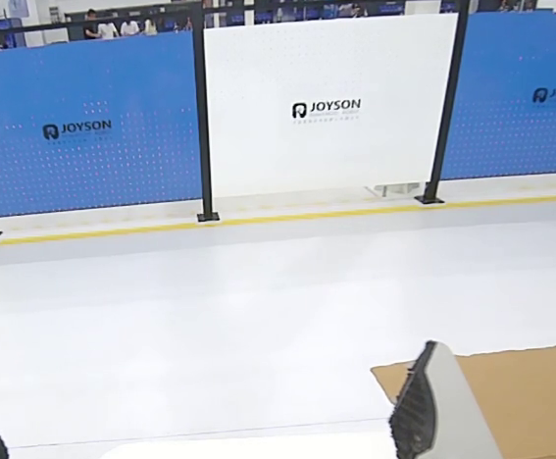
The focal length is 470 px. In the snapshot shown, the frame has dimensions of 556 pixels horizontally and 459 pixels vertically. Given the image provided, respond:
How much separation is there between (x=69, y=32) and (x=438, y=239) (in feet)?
7.903

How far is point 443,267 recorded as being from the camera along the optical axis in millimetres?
2505

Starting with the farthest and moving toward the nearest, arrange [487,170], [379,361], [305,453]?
[487,170]
[379,361]
[305,453]

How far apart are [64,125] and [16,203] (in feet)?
1.877

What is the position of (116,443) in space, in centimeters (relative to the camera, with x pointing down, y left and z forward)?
(63.1, 47.0, 126.3)

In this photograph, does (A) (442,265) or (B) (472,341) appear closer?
(B) (472,341)

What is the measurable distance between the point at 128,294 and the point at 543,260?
81.72 inches

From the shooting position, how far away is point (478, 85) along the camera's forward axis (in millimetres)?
3150

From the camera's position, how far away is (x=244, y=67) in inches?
110.20

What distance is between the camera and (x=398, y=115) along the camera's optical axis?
310.8cm

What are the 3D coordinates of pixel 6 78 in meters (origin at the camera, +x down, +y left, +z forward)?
(-0.856, 1.485, 2.522)

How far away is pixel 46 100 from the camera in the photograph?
2.606 metres

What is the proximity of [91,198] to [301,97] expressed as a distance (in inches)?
54.09

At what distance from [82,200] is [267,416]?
1998mm

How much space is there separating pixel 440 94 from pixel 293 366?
82.40 inches

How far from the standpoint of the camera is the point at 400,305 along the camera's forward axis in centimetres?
213.6

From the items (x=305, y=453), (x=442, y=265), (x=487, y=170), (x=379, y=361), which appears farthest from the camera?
(x=487, y=170)

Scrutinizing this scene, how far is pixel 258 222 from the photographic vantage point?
2990mm

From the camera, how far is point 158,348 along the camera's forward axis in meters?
1.725

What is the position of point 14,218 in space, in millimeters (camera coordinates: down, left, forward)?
(-108, 1700, 2862)

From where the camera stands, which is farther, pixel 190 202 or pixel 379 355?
pixel 190 202

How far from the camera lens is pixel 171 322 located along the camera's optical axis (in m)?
1.901

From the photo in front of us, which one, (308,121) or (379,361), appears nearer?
(379,361)
